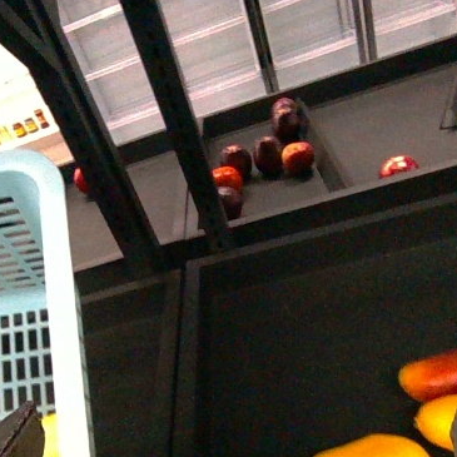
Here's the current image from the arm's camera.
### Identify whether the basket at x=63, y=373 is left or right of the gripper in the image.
left

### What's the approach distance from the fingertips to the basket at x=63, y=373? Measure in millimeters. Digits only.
168

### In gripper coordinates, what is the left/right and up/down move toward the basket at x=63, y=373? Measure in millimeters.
89 to the left, 122 down

